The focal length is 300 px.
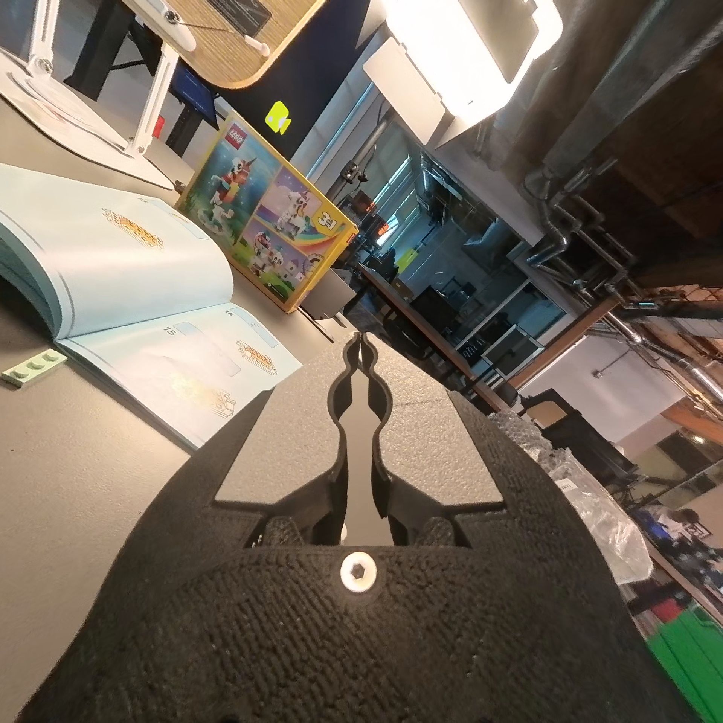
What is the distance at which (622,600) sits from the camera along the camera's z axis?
5.0 centimetres

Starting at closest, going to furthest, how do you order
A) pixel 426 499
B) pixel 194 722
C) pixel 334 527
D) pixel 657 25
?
pixel 194 722 < pixel 426 499 < pixel 334 527 < pixel 657 25

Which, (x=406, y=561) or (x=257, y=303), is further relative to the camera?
(x=257, y=303)

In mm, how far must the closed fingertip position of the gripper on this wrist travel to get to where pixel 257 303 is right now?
252

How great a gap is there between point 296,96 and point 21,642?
2.28m

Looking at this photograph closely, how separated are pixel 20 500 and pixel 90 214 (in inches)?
6.82

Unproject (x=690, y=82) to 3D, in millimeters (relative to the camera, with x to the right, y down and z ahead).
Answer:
(2538, -2155, 2341)

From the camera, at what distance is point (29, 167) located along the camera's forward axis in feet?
0.81

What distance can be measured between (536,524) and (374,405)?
6.0 centimetres

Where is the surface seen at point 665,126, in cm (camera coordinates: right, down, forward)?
(273.3, -211.1, 272.3)

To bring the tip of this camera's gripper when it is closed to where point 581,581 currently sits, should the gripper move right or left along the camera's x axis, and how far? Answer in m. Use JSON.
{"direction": "right", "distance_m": 0.038}

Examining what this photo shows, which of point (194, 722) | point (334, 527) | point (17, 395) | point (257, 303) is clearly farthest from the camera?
point (257, 303)

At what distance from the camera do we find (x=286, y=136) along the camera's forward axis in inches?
73.80

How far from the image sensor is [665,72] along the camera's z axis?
75.49 inches

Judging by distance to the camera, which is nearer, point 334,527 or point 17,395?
point 17,395

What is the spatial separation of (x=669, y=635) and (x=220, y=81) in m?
0.79

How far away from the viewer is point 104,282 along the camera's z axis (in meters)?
0.17

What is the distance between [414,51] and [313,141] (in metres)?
4.65

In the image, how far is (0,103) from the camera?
290 mm

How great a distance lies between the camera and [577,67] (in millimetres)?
2640

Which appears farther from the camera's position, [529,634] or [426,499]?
[426,499]

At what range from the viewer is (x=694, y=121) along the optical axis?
256.0 centimetres

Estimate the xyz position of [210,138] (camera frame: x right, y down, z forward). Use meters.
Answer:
(-1.505, -2.217, 3.020)

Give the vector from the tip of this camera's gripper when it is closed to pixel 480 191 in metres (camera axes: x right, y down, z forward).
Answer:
(1.767, -2.515, 4.358)

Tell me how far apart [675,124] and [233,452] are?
4351 mm

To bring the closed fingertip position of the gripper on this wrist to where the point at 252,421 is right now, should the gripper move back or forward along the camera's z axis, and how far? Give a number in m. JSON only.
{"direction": "back", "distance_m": 0.068}

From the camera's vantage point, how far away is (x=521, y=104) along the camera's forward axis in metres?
2.96
